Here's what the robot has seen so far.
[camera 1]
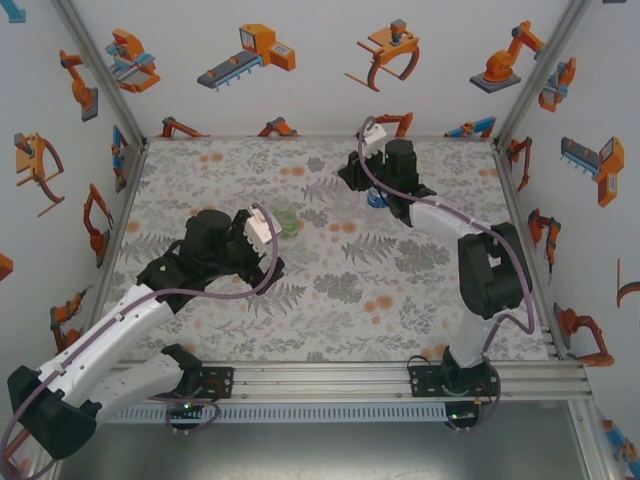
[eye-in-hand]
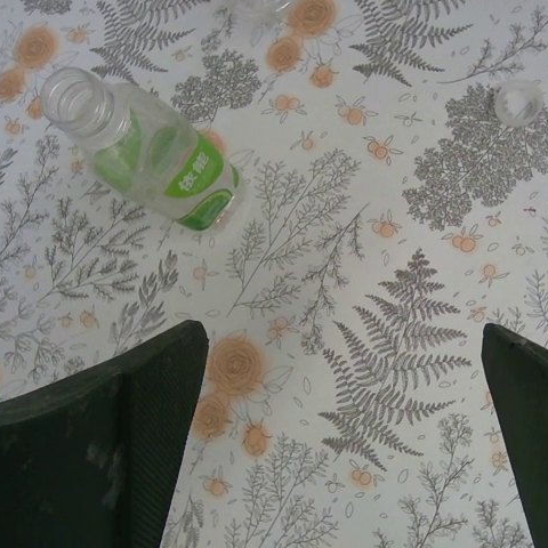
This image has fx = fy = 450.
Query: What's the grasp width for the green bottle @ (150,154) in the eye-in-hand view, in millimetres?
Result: Approximately 56mm
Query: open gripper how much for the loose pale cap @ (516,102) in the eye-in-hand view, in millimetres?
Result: Approximately 34mm
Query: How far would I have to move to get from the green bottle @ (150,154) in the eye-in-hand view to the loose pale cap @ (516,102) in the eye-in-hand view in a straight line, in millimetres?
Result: Approximately 264mm
